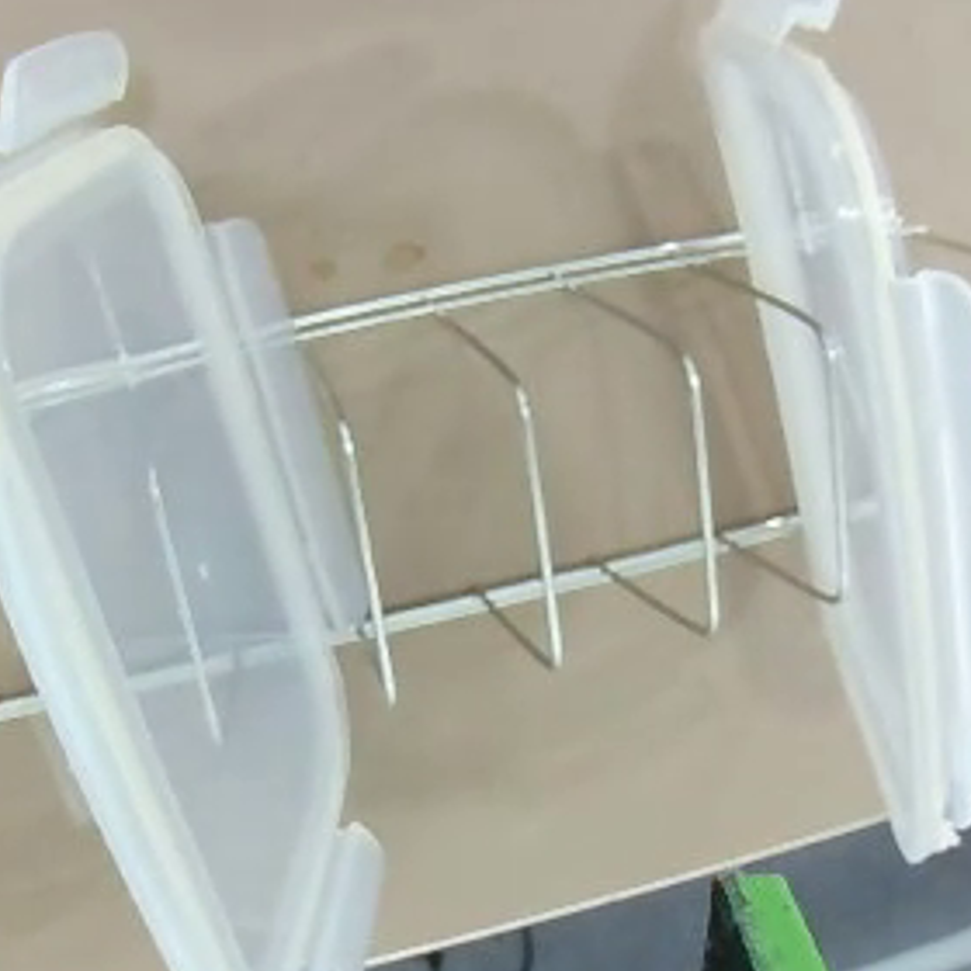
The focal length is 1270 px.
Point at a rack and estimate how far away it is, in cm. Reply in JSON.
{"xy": [573, 282], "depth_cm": 34.2}
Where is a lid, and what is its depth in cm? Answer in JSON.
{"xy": [112, 386], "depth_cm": 24.6}
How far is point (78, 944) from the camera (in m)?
0.401
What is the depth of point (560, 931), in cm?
152.3
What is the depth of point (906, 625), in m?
0.236
